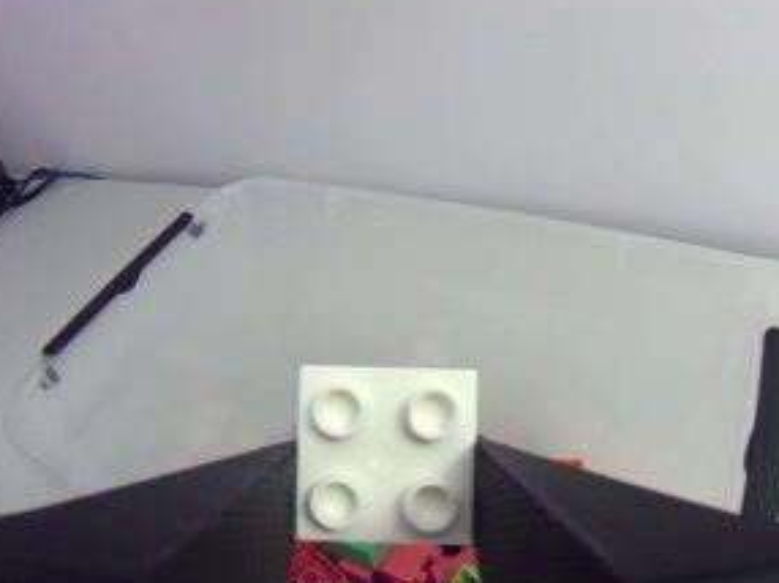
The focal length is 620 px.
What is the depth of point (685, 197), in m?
0.481
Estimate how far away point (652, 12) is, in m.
0.393
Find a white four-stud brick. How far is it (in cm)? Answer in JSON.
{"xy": [393, 480], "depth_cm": 10.2}
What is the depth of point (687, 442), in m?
0.267
